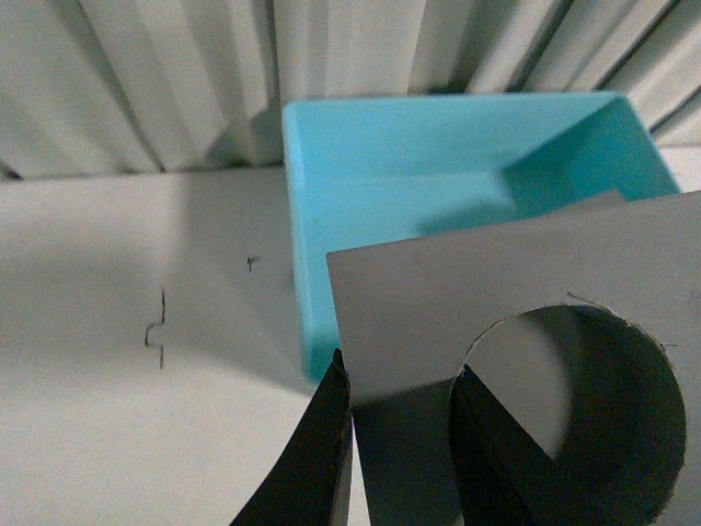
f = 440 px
Guess how far the cube at pixel column 437, row 296 is from the lens.
(a) 91 mm (b) 55 mm (c) 33 mm
(a)
Quick one: depth of the box at pixel column 372, row 152?
(a) 741 mm (b) 411 mm (c) 1336 mm (d) 228 mm
(b)
need distance the point at column 566, row 91 to the box at pixel column 372, row 152
(a) 392 mm (b) 184 mm (c) 86 mm (d) 41 mm
(b)
The point at column 412, row 83 — depth?
(a) 765 mm (b) 184 mm (c) 90 mm (d) 375 mm
(d)
how far is the point at column 20, row 92 from the point at column 364, row 111 in real life
(a) 29 mm (b) 61 mm (c) 261 mm (d) 126 mm
(c)
